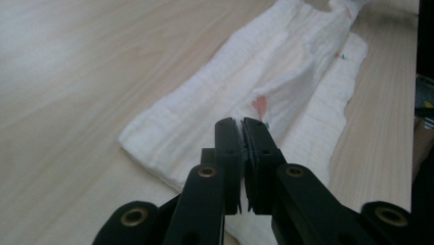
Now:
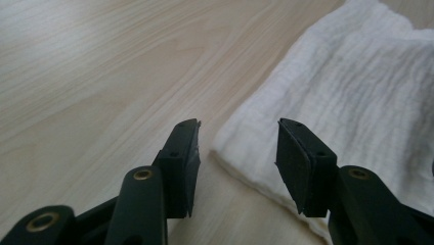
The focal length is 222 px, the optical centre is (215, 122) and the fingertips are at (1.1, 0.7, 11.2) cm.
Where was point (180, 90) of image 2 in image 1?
[141, 88]
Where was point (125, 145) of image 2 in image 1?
[90, 137]
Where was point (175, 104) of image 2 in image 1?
[136, 100]
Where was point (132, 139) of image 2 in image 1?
[97, 131]
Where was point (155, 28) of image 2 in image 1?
[119, 38]
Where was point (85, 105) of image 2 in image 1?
[56, 107]
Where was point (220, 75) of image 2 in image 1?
[177, 73]
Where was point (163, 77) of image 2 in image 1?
[126, 78]
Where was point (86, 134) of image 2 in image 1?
[56, 130]
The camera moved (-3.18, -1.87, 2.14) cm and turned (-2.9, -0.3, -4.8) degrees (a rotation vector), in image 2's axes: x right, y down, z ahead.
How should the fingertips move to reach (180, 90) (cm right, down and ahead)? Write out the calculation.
In image 1: (141, 88)
Lens distortion: small
With the camera's turn undone = (141, 88) rotated by (2.9, 0.3, 4.8) degrees = (145, 70)
Parallax in x = 145 - 180 = -35 px
Pixels from centre = 145 - 215 = -70 px
Depth = (focal length * move right - pixels from centre * move ahead) / parallax = (222 * (-3.18) - (-70) * 2.14) / (-35) = (-705.96 - (-149.8)) / (-35) = -556.16 / (-35) = 15.9 cm
Right of the camera = (x - centre x) * depth / focal length = (180 - 215) * 15.9 / 222 = -2.5 cm
Down from the camera = (y - centre y) * depth / focal length = (90 - 122) * 15.9 / 222 = -2.3 cm
From the fingertips = (right, down, depth) - fingertips = (-2.5, -2.3, 15.9) - (1.1, 0.7, 11.2) = (-3.6, -3.0, 4.7) cm
Between the fingers? no
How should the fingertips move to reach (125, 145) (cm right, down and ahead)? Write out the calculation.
In image 1: (90, 137)
Lens distortion: small
With the camera's turn undone = (90, 137) rotated by (2.9, 0.3, 4.8) degrees = (91, 115)
Parallax in x = 91 - 125 = -34 px
Pixels from centre = 91 - 215 = -124 px
Depth = (focal length * move right - pixels from centre * move ahead) / parallax = (222 * (-3.18) - (-124) * 2.14) / (-34) = (-705.96 - (-265.36)) / (-34) = -440.6 / (-34) = 13.0 cm
Right of the camera = (x - centre x) * depth / focal length = (125 - 215) * 13.0 / 222 = -5.3 cm
Down from the camera = (y - centre y) * depth / focal length = (145 - 122) * 13.0 / 222 = 1.3 cm
From the fingertips = (right, down, depth) - fingertips = (-5.3, 1.3, 13.0) - (1.1, 0.7, 11.2) = (-6.4, 0.6, 1.8) cm
Between the fingers? no
